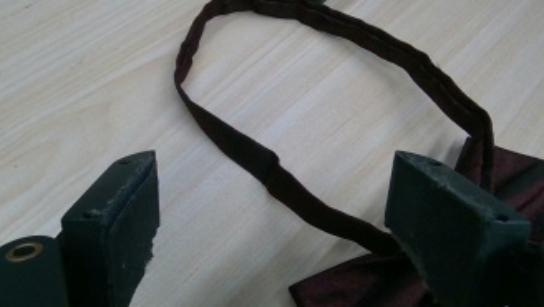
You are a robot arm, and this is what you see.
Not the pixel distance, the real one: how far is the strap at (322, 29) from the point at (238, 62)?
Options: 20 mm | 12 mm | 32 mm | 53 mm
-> 53 mm
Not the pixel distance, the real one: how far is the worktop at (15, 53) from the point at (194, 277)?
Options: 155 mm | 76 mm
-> 155 mm
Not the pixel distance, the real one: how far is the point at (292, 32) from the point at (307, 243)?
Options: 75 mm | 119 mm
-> 119 mm
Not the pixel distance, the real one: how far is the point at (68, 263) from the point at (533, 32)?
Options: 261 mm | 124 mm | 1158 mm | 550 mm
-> 261 mm
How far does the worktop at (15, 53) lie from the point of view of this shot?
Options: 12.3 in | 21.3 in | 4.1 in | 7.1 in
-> 7.1 in
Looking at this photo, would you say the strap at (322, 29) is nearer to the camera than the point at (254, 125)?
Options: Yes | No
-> No
